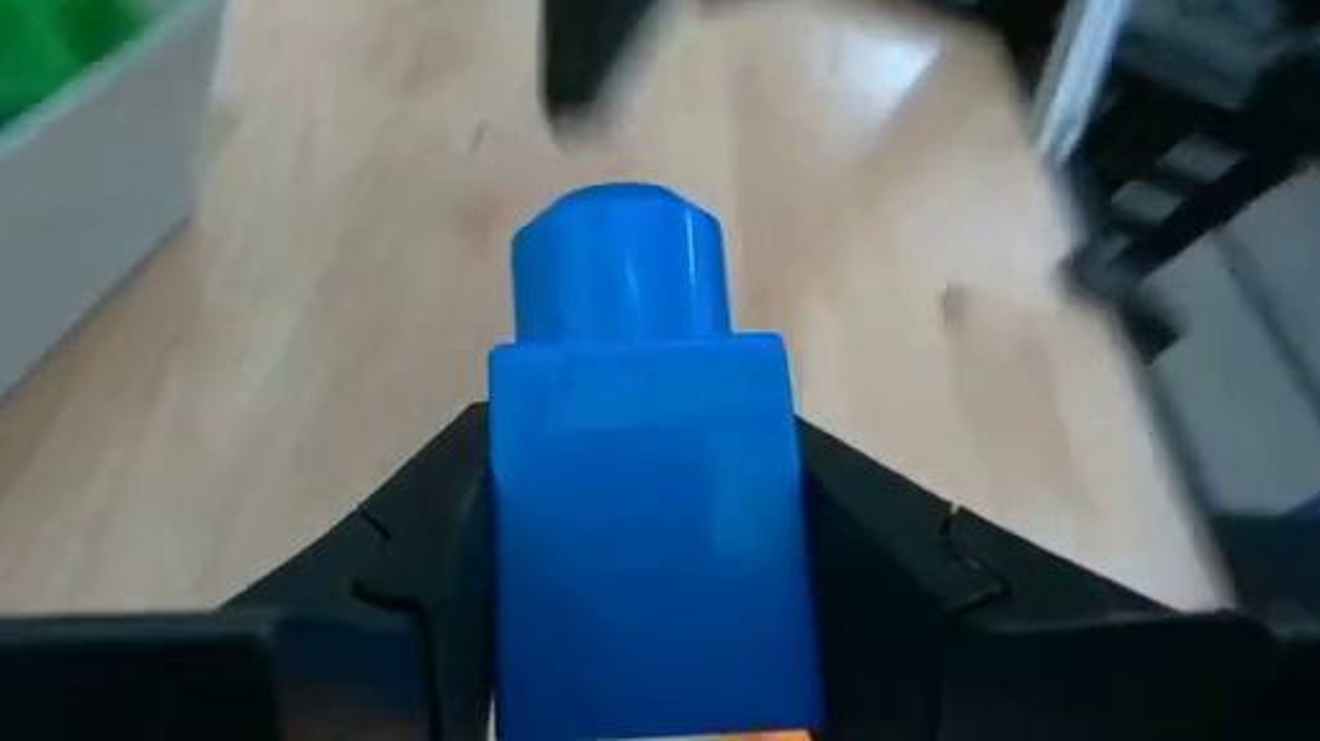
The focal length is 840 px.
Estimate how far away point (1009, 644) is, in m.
0.05
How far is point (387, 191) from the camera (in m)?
0.29
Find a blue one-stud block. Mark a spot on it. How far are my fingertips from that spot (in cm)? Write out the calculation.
Where the fingertips would meet: at (619, 433), depth ≈ 11.0 cm
Blue one-stud block: at (652, 549), depth ≈ 8.2 cm
Ahead = object depth - fingertip depth = 8.2 - 11.0 = -2.8 cm
Right of the fingertips ≈ 0.1 cm
Down from the fingertips ≈ 0.7 cm
Total distance = sqrt(ahead^2 + right^2 + down^2) = sqrt((-2.8)^2 + 0.1^2 + 0.7^2) = 2.9 cm
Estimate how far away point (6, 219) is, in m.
0.17
